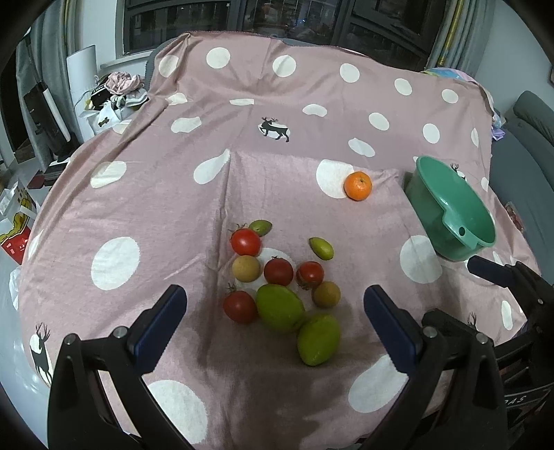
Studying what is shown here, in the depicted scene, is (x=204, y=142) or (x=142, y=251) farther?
(x=204, y=142)

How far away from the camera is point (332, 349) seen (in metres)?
0.15

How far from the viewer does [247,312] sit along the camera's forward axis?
0.17 meters

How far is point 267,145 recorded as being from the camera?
0.36m

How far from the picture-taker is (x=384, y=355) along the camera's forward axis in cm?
14.3

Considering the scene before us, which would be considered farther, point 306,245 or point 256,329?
point 306,245

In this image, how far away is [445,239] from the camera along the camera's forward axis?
233mm

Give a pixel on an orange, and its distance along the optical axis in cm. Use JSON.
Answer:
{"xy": [357, 181], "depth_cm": 29.6}

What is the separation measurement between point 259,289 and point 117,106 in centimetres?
66.4

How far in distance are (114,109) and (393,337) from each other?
2.506 feet

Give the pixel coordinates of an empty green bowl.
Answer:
(450,208)

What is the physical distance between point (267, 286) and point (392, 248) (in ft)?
0.58

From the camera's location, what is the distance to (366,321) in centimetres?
19.4

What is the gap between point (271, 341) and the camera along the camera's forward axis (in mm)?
170

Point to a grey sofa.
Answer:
[530,138]

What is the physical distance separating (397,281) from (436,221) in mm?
107

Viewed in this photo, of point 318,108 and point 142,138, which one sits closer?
point 142,138

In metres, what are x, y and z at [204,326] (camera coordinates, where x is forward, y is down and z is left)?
(0.150, 0.080, 0.059)

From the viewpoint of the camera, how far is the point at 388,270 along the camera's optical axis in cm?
23.4

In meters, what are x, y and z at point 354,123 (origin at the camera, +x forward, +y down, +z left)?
(0.504, -0.279, -0.208)
